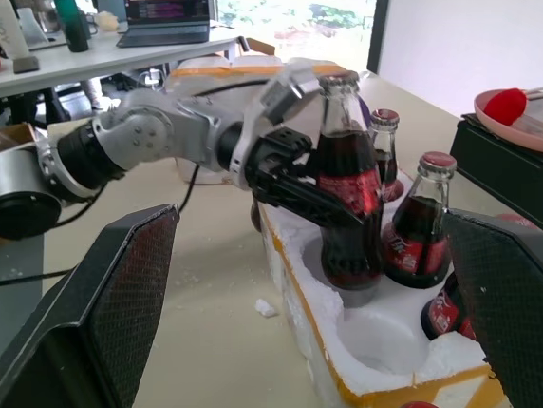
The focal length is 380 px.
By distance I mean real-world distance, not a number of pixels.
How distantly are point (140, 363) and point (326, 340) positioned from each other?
0.219 meters

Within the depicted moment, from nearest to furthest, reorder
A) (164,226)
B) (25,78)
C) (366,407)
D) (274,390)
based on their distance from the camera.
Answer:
1. (164,226)
2. (366,407)
3. (274,390)
4. (25,78)

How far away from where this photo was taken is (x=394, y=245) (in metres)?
0.345

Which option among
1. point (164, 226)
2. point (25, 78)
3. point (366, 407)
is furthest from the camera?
point (25, 78)

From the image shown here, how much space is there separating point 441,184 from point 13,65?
4.325 feet

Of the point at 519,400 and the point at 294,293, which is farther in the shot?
the point at 294,293

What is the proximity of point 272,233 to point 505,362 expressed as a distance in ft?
0.989

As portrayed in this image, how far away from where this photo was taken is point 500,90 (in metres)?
0.594

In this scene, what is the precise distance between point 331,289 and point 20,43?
1289 mm

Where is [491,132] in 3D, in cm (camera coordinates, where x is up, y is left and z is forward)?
(10.4, -31.9, 55.3)

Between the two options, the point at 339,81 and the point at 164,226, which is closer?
the point at 164,226

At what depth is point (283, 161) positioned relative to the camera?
0.304 m

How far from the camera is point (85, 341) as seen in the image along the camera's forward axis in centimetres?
5.6

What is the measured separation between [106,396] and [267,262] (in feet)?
1.296

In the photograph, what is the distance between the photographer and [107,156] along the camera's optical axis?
0.324m

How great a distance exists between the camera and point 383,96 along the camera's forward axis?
0.858m

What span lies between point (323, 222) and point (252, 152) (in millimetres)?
79

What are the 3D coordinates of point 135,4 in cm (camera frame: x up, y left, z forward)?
(75.1, 51.2, 136.2)

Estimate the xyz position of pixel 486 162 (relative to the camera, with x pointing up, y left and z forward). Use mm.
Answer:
(63, -322, 570)

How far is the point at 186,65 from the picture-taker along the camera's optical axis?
1.540 ft

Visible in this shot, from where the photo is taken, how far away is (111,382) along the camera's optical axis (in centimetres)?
6.2

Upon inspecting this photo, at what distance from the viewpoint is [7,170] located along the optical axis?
31.1 centimetres

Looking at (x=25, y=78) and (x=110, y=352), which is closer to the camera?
(x=110, y=352)
